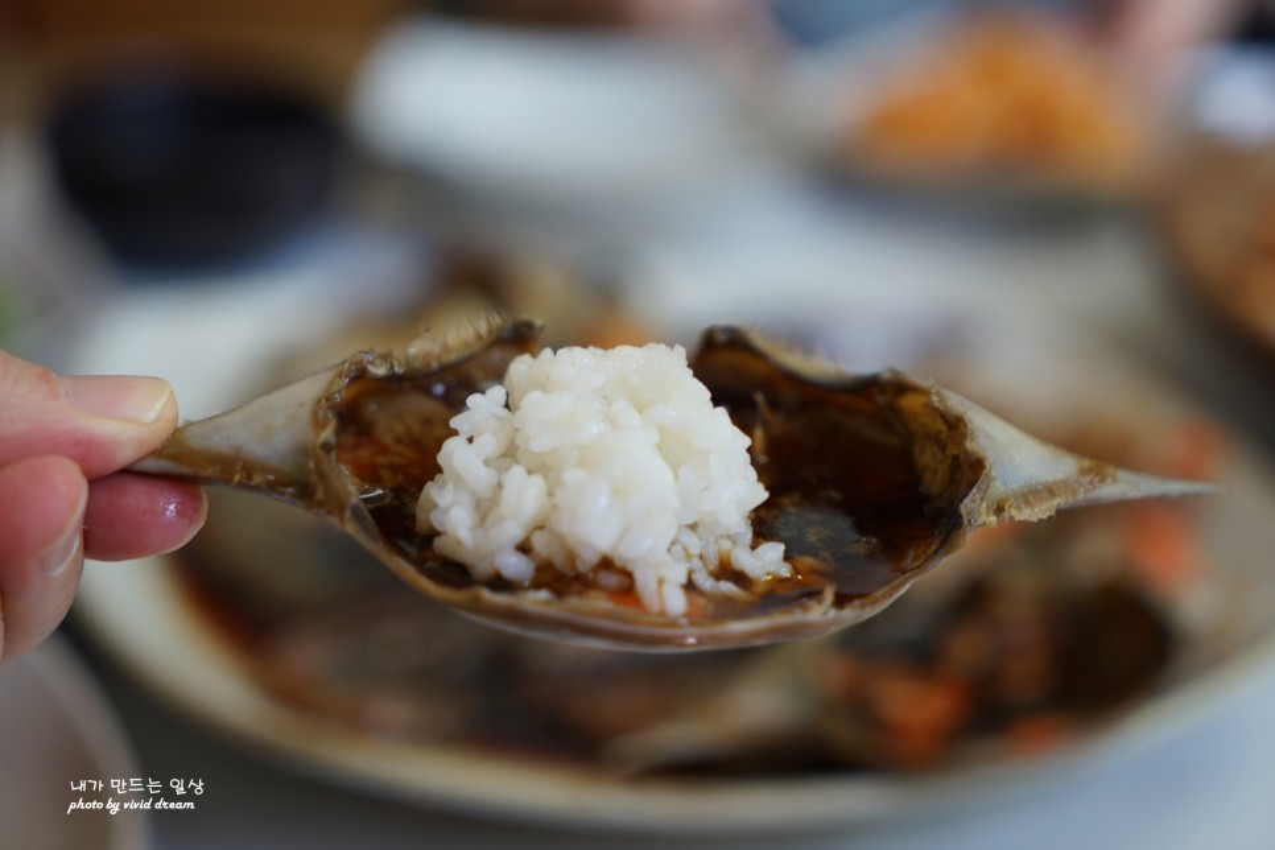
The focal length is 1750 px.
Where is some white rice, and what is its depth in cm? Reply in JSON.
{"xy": [601, 477], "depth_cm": 25.8}
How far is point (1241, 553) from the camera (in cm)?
44.2
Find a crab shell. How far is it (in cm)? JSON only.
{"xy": [807, 457], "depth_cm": 29.1}
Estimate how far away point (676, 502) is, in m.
0.261
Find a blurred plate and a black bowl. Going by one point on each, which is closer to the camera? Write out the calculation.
Blurred plate: at (548, 114), depth ≈ 69.6 cm
Black bowl: at (192, 164), depth ≈ 56.0 cm
Comparison: 56.0 < 69.6
Answer: black bowl
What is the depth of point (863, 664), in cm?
39.7
